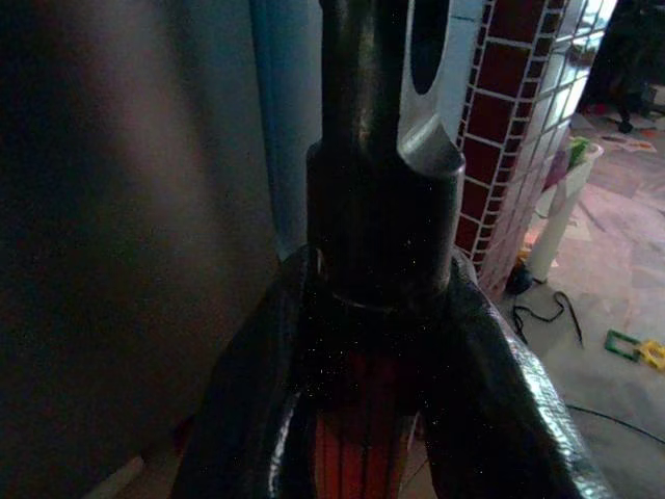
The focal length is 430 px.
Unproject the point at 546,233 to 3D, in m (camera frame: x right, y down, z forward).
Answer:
(0.543, -0.036, 1.081)

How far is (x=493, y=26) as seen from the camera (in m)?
0.413

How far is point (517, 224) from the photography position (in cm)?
61.0

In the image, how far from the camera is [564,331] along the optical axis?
40.53 inches

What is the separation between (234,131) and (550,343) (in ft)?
2.825

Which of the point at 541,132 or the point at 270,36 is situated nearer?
the point at 541,132

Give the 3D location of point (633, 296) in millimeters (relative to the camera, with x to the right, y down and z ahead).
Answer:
(797, 131, 1120)

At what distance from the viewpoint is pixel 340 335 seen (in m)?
0.071

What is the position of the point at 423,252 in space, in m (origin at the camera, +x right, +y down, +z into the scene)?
(0.014, 0.001, 0.066)

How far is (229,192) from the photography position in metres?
0.636

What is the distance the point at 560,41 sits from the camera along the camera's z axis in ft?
1.341

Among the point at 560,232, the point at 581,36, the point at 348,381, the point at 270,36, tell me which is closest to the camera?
the point at 348,381

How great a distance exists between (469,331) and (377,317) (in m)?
0.014

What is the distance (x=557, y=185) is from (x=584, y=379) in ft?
1.433

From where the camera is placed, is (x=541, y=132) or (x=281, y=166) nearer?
(x=541, y=132)

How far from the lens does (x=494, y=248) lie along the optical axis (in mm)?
571

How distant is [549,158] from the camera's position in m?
0.580

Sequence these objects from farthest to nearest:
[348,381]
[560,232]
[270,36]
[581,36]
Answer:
[560,232] > [270,36] > [581,36] > [348,381]

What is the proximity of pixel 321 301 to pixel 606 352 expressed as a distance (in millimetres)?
1133

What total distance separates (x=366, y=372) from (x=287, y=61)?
0.691 metres

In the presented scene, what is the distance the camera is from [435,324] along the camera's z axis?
0.230ft

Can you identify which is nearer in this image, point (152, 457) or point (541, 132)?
point (541, 132)
